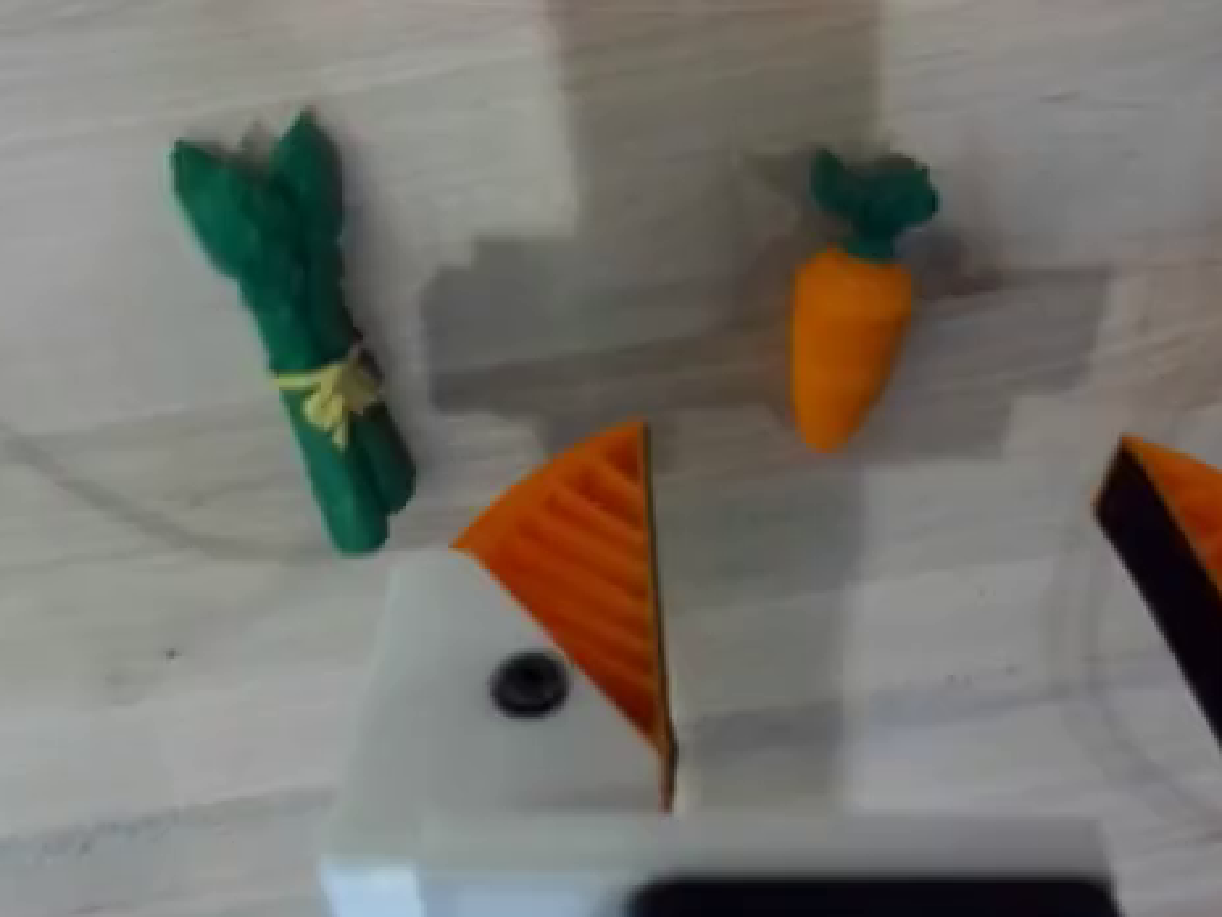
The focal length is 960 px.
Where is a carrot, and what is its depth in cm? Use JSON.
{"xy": [854, 288], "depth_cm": 22.0}
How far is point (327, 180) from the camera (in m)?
0.213
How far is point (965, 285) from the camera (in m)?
0.252
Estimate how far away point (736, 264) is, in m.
0.243
